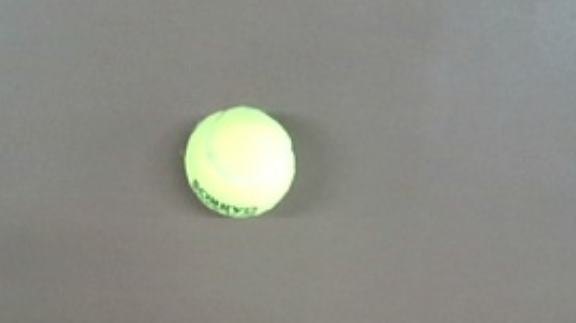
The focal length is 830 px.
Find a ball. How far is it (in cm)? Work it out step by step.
Pixel: (238, 155)
Edges: (185, 162), (294, 162)
Size in the image = 294 - 185 = 109 px
Physical size ≈ 6.7 cm
Depth = focal length * physical size / size in the image = 830 * 6.7 / 109 = 51.0 cm
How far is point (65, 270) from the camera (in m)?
0.56
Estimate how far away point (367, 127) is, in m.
0.54
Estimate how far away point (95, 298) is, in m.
0.56
